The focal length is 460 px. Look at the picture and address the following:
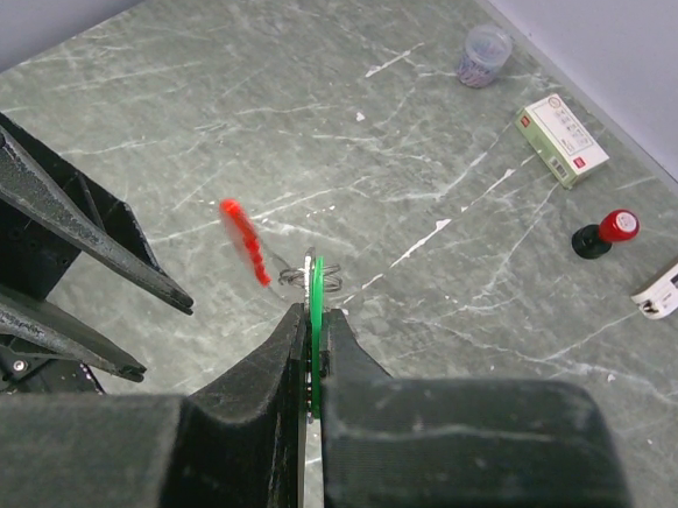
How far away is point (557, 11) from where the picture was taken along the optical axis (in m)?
0.629

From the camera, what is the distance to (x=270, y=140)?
58.3 cm

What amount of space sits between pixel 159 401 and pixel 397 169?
1.865 feet

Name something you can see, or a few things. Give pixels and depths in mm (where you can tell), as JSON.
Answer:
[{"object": "white box", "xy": [562, 140], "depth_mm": 573}, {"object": "small clear cup", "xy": [482, 55]}, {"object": "red-and-black knob", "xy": [608, 232], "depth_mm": 513}, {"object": "green key", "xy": [317, 288], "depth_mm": 133}, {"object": "red key", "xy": [244, 241], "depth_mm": 538}]

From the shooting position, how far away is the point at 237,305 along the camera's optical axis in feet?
1.685

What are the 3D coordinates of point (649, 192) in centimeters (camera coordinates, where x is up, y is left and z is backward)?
(8.1, -41.1, -60.3)

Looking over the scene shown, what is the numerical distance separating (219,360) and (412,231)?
0.885 feet

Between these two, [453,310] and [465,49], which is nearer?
[453,310]

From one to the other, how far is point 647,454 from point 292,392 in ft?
1.902

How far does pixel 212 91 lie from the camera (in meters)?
0.599

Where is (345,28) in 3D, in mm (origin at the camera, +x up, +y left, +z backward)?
(318, -9, -647)

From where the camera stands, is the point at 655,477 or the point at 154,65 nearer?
the point at 655,477

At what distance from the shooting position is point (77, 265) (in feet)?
1.691

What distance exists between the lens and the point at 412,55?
64.1cm

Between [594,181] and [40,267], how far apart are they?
0.627 m

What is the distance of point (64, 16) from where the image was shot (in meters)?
0.600

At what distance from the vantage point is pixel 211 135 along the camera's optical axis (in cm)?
57.8
